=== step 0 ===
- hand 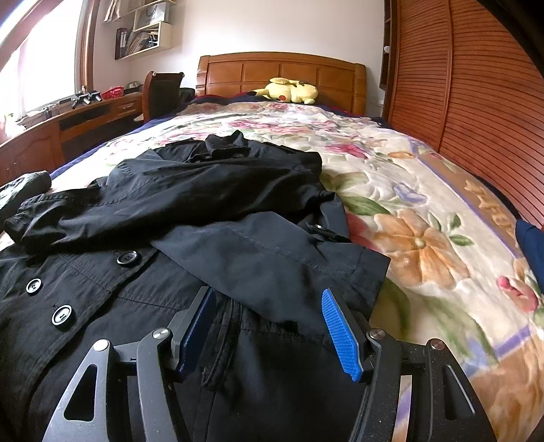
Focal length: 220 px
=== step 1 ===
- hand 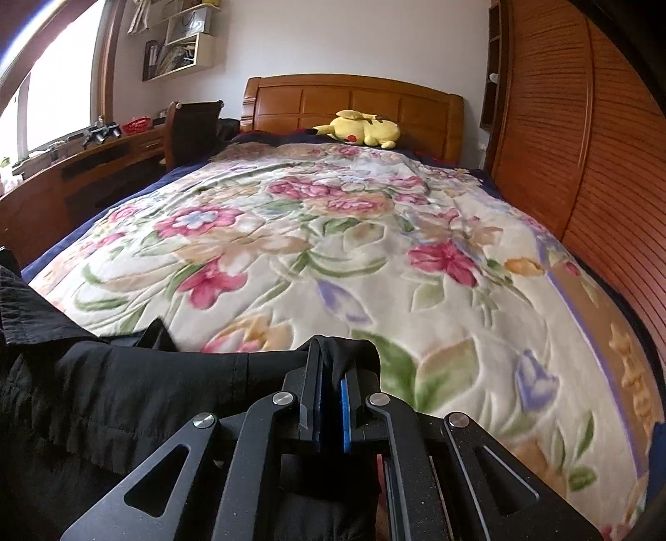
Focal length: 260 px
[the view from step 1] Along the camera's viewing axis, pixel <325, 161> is 107.3 centimetres out.
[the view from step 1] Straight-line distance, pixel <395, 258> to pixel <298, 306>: 19.8 centimetres.
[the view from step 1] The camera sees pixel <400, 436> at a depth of 6.1 centimetres.
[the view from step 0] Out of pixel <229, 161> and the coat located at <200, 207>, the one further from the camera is pixel <229, 161>.
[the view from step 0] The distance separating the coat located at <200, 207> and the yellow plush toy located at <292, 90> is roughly 149.0 centimetres.
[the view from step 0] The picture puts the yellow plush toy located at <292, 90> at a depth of 136.3 centimetres.
